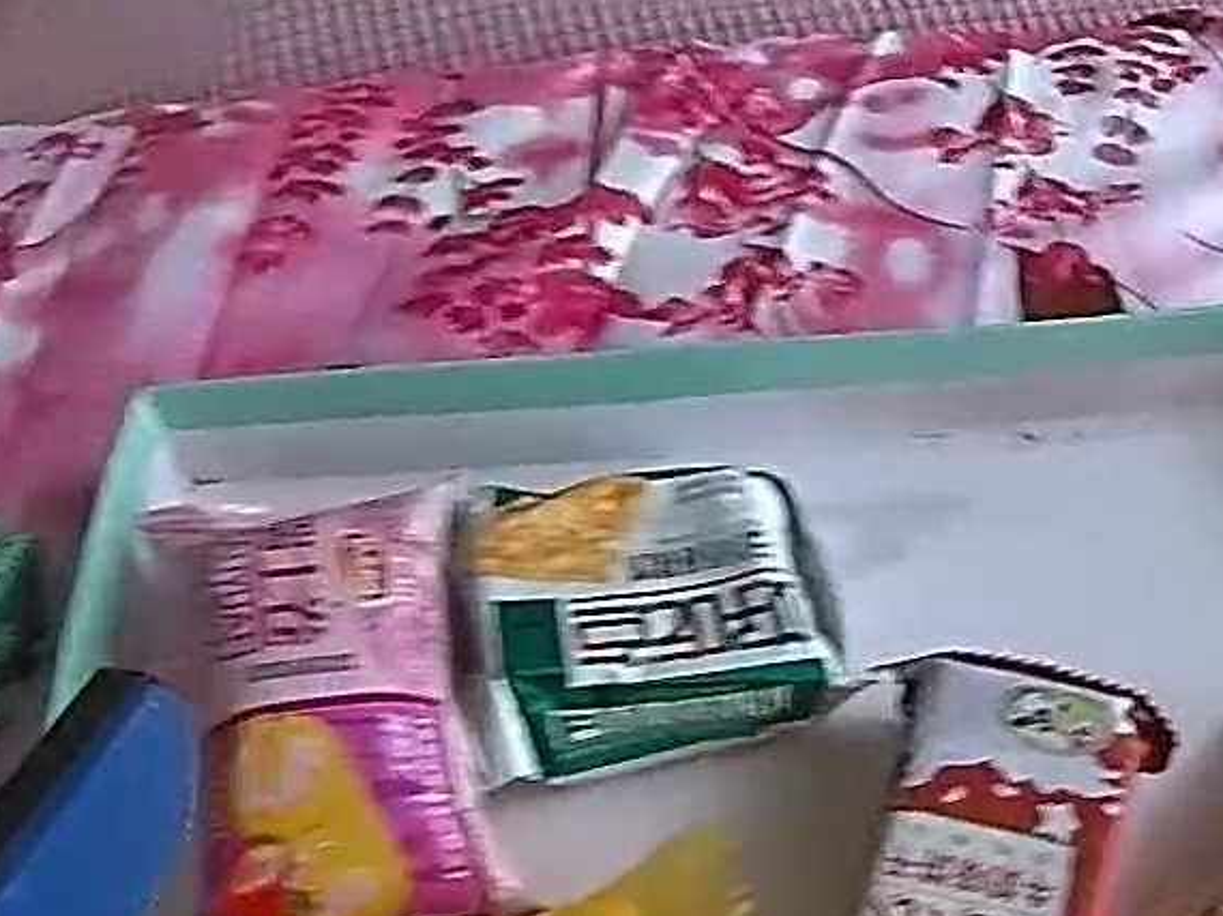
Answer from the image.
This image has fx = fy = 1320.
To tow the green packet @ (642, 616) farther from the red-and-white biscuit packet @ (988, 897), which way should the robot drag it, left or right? Left
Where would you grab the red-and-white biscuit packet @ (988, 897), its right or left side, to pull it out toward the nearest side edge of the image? Right
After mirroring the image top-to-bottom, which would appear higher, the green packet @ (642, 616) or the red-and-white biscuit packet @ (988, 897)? The red-and-white biscuit packet
